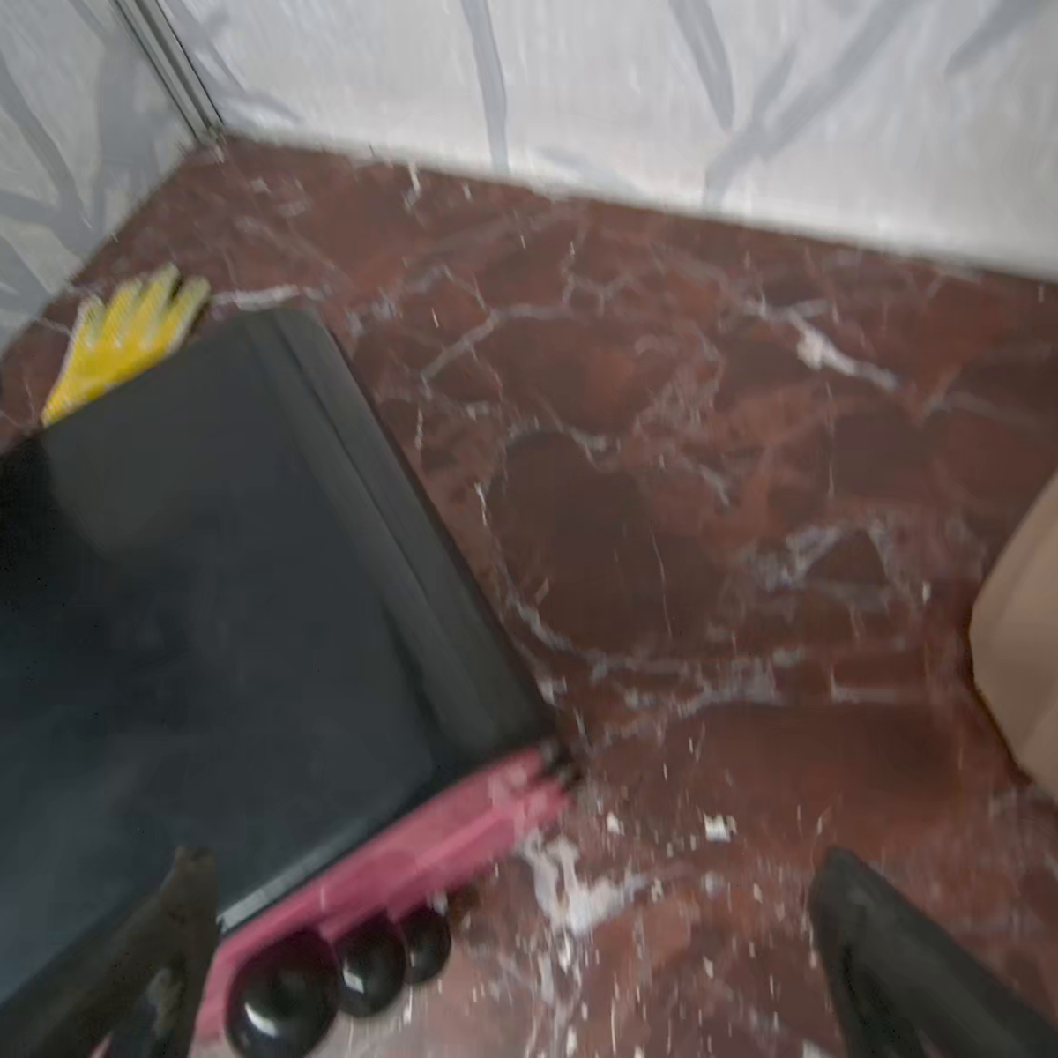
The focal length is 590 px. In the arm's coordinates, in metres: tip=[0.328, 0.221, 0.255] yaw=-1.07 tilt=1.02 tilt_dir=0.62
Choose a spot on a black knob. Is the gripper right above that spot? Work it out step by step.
Black knob: pixel (283, 1001)
Going straight down, the gripper lands at: (598, 905)
Gap right in the picture ≈ -0.073 m
Gap up in the picture ≈ -0.024 m
Picture right, in the arm's axes = (cos(yaw), sin(yaw)) = (cos(-1.07), sin(-1.07)) = (0.480, -0.877)
Picture up, in the arm's axes = (-sin(yaw), cos(yaw)) = (0.877, 0.480)
Move = gap right × picture right + gap up × picture up = -0.073 × (0.480, -0.877) + (-0.024) × (0.877, 0.480) = (-0.056, 0.053) m
Target = tip + move = (0.328, 0.221) + (-0.056, 0.053) = (0.272, 0.274) m
Length of the move = √((-0.056)² + 0.053²) = 0.077 m
Lined up (within 0.02 m)? 0.077 ≥ 0.02, so no
